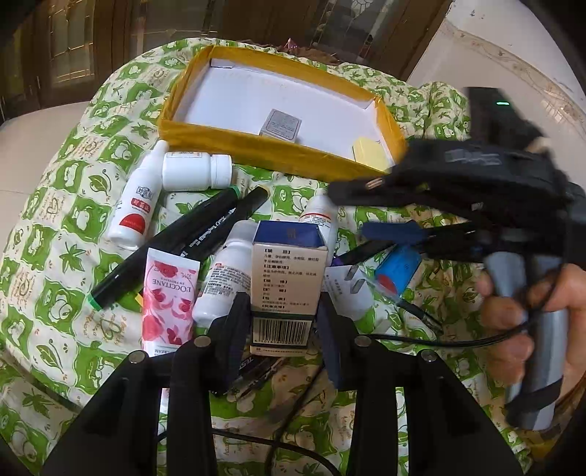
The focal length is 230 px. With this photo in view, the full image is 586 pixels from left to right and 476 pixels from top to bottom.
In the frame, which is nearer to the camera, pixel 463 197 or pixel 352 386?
pixel 352 386

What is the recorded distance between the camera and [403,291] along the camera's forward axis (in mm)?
194

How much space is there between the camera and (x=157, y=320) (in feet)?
0.366

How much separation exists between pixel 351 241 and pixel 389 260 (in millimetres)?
43

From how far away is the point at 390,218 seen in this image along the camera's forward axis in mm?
243

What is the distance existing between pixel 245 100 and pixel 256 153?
123 mm

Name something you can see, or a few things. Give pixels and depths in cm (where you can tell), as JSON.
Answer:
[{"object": "yellow-rimmed tray", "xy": [256, 147], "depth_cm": 18.6}, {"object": "small grey box", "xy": [281, 125], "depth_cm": 20.1}, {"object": "blue battery pack", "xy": [397, 269], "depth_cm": 19.8}, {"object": "green patterned cloth", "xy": [66, 227]}, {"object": "black cable", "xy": [422, 342]}, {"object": "pink tube", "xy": [169, 300], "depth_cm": 12.1}]

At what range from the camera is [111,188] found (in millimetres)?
145

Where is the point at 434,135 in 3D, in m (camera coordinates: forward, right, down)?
(0.279, 0.249, -0.172)

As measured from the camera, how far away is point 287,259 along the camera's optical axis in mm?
97

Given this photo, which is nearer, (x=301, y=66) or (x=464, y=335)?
(x=464, y=335)

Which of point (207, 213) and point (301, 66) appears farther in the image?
point (301, 66)

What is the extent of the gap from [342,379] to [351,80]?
1.528ft

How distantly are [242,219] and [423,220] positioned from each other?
23.3cm

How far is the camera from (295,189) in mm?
217

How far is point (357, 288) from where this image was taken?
0.516 ft

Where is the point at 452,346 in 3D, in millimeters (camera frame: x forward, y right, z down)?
(175, 187, 116)

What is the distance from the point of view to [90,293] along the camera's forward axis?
105 millimetres
